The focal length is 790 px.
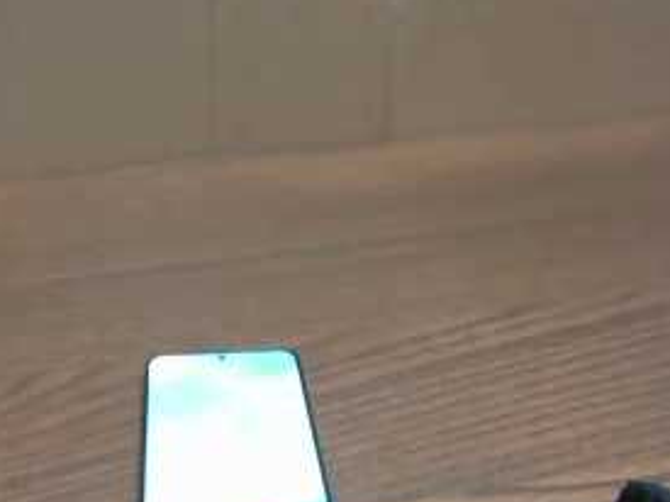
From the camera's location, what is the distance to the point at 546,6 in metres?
0.679

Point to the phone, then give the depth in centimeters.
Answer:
(239, 495), 31.2 centimeters

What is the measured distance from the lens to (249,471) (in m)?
0.324

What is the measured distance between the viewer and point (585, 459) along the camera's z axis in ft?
1.186

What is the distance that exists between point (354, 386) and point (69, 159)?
32.5cm

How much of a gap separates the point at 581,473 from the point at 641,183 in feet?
1.062

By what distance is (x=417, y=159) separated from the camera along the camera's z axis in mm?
645

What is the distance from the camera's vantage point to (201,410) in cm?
35.3

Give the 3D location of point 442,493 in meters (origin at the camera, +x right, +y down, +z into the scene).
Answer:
(0.042, 0.100, 0.335)

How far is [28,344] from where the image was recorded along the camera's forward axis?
0.398 m

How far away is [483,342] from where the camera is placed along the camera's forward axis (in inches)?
17.04

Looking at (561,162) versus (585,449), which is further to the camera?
(561,162)

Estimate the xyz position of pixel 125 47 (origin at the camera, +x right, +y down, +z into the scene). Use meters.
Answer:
(-0.156, -0.152, 0.574)

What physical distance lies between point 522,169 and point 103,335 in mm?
359

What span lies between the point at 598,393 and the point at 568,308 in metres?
0.074

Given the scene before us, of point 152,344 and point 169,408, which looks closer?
point 169,408

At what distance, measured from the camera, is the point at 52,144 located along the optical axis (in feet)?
1.916

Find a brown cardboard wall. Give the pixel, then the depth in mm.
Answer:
(137, 3), 563 mm

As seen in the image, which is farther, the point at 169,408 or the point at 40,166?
the point at 40,166
